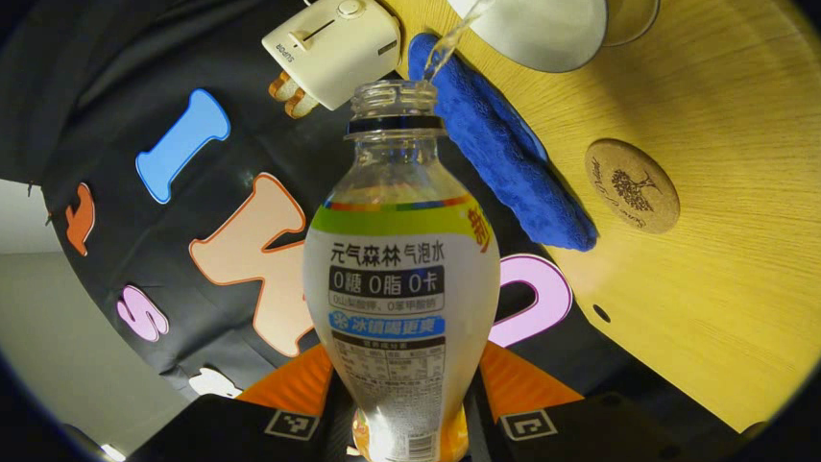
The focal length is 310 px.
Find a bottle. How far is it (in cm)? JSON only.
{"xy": [399, 243], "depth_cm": 7.1}
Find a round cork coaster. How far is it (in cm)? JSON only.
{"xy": [626, 176], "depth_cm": 19.2}
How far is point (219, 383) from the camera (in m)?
0.551
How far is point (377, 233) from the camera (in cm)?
7.2
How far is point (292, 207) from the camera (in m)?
0.543
